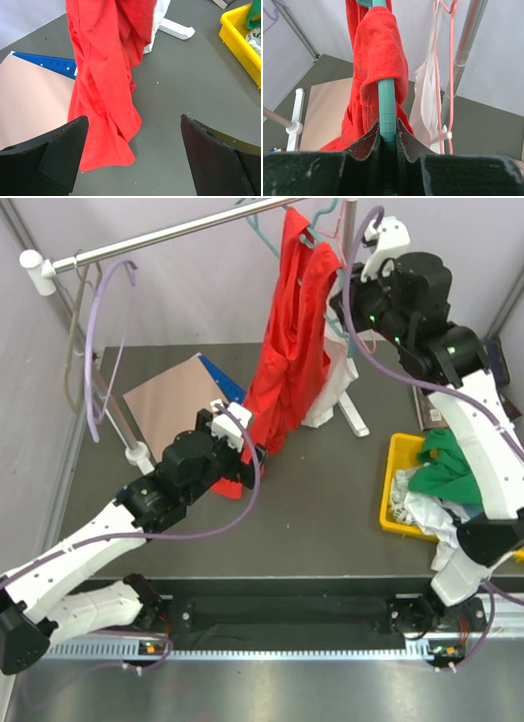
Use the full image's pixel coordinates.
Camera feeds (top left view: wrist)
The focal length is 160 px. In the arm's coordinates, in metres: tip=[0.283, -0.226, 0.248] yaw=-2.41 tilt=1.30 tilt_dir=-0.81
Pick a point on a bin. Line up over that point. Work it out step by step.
Bin: pixel (234, 36)
Spot straight below the gripper: (144, 149)
Error right in the image ≈ 0.224 m
Error up in the image ≈ 0.246 m
Image right, in the arm's axes = (cos(yaw), sin(yaw)) = (cos(-2.41), sin(-2.41)) = (-0.744, -0.668)
Image up, in the arm's axes = (-sin(yaw), cos(yaw)) = (0.668, -0.744)
Move = error right × image right + error up × image up = 0.224 × (-0.744, -0.668) + 0.246 × (0.668, -0.744) = (-0.002, -0.333) m
Target = tip + move = (0.283, -0.226) + (-0.002, -0.333) = (0.281, -0.559) m
Distance to move = √((-0.002)² + (-0.333)²) = 0.333 m
Lined up to begin with (within 0.02 m)? 0.333 ≥ 0.02, so no
